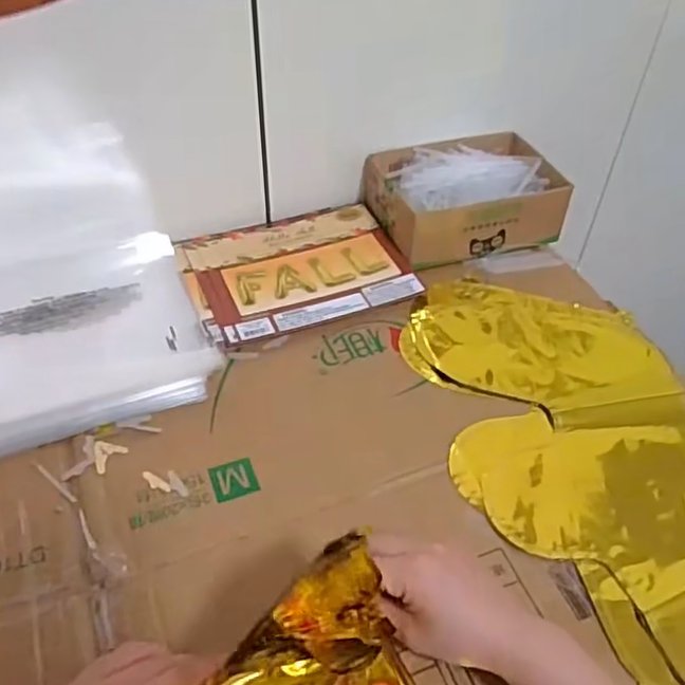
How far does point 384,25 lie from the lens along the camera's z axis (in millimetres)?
694

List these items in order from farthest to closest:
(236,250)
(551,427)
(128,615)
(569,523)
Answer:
(236,250)
(551,427)
(569,523)
(128,615)

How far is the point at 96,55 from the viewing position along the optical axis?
0.611 metres

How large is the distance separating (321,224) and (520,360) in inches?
10.66

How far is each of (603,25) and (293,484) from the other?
1.955 ft

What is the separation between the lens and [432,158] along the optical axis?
739 millimetres

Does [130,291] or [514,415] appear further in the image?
[130,291]

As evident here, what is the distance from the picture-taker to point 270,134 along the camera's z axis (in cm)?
69.3

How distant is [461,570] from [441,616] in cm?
2.9

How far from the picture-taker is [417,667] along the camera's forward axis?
1.414 feet

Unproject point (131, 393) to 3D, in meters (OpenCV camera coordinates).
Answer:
(-0.176, 0.043, 0.564)

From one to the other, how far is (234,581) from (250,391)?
6.73 inches

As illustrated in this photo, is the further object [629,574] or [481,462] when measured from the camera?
[481,462]

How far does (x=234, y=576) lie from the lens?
1.525 feet

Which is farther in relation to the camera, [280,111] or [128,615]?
[280,111]

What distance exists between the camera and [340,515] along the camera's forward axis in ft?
1.643

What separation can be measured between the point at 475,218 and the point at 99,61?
15.00 inches

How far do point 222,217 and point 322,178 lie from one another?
0.391 feet

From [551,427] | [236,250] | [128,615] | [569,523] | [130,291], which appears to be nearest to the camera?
[128,615]

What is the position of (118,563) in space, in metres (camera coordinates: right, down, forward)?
(-0.155, 0.154, 0.470)

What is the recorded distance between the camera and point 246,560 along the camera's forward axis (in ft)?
1.551

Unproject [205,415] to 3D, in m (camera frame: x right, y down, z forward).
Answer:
(-0.114, 0.061, 0.562)

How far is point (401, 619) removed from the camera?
1.349ft
